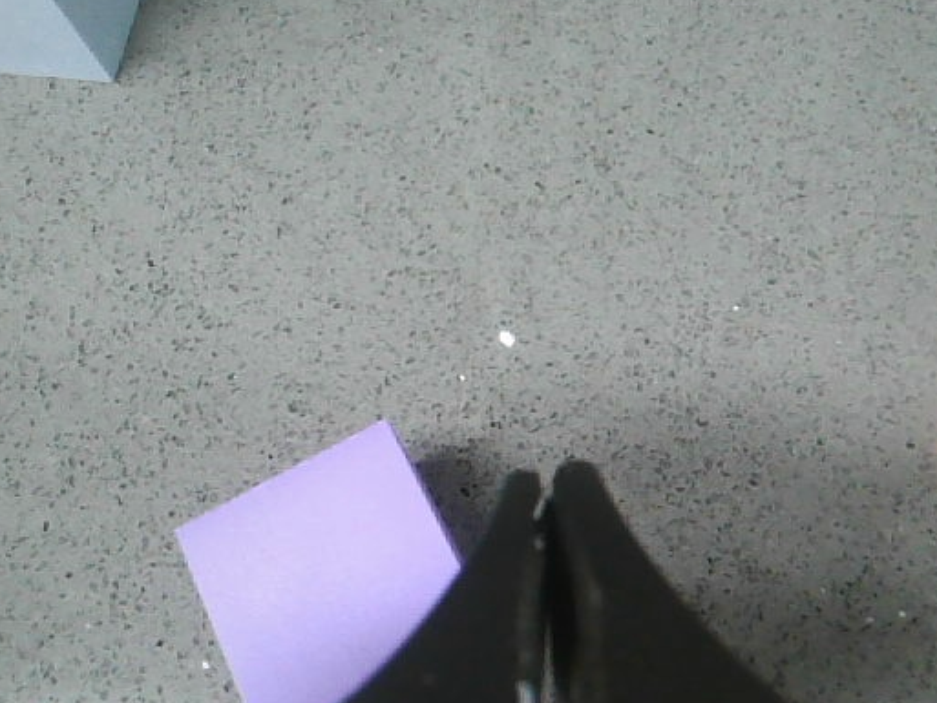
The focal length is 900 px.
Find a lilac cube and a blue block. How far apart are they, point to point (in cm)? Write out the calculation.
Lilac cube: pixel (318, 568), depth ≈ 23.2 cm
Blue block: pixel (53, 15), depth ≈ 32.3 cm
Offset across the image ≈ 20.6 cm
Depth offset = 32.3 - 23.2 = 9.1 cm
Straight-line distance = √(offset across the image² + depth offset²) = √(20.6² + 9.1²) = 22.5 cm
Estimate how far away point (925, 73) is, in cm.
36.5
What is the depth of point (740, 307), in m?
0.33
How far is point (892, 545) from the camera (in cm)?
29.5
